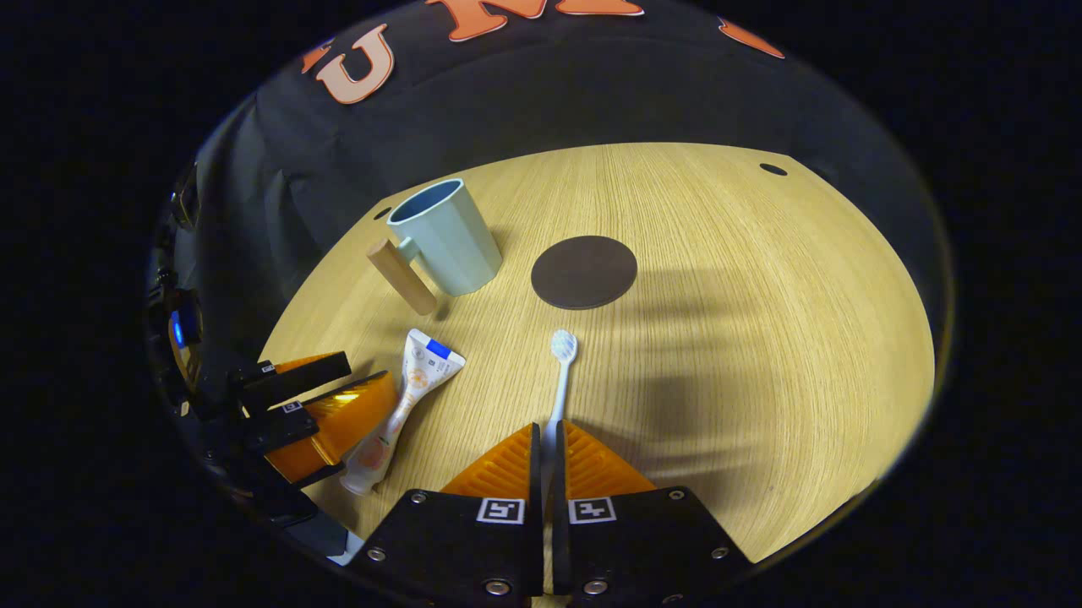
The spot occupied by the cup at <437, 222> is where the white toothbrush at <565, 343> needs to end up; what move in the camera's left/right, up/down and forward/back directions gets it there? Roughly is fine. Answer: Left by 9 cm, up by 9 cm, forward by 0 cm.
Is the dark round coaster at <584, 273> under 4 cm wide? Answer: No.
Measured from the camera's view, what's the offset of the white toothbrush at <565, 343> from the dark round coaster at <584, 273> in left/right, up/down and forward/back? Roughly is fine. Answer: Left by 2 cm, down by 6 cm, back by 4 cm.
